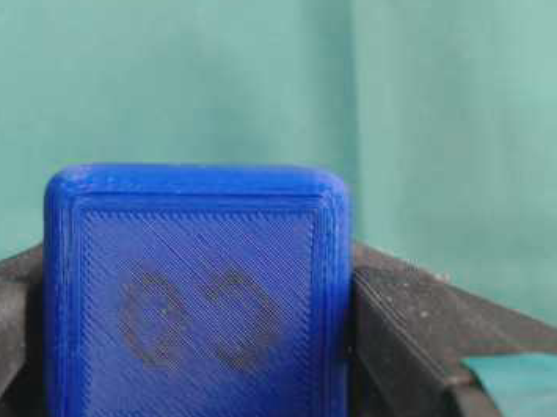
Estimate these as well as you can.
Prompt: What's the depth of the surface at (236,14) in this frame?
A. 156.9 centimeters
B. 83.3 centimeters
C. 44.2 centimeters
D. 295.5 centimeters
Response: C

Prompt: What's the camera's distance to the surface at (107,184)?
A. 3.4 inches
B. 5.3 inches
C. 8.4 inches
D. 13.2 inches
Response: B

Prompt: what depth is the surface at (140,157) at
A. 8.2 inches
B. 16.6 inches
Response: B

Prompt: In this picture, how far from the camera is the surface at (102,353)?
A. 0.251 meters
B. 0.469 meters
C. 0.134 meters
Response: C

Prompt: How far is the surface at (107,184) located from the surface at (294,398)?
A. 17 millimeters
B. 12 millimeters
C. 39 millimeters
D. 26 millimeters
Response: C

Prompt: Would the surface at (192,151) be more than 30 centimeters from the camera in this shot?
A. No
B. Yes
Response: B

